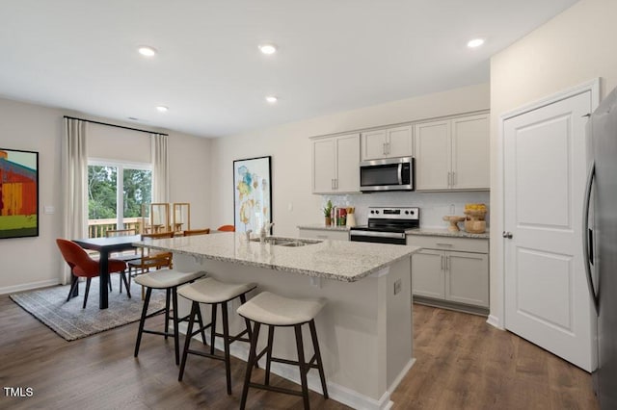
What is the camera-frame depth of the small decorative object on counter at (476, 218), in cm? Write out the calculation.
Opposite edges: (475, 203), (475, 233)
Physical size across the line of sight: about 33.4 cm
Size in pixels = 233 - 203 = 30 px
Focal length: about 320 px
Distance from the camera = focal length * physical size / size in pixels = 320 * 33.4 / 30 = 356.3 cm
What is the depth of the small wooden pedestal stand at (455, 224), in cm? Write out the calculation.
Opposite edges: (443, 218), (465, 218)
Physical size across the line of sight: about 26.2 cm
Size in pixels = 465 - 443 = 22 px
Distance from the camera = focal length * physical size / size in pixels = 320 * 26.2 / 22 = 381.1 cm
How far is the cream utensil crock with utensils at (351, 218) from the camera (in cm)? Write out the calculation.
Opposite edges: (349, 206), (351, 227)
Physical size across the line of sight: about 31.1 cm
Size in pixels = sqrt((351 - 349)^2 + (227 - 206)^2) = 21 px
Distance from the camera = focal length * physical size / size in pixels = 320 * 31.1 / 21 = 473.9 cm
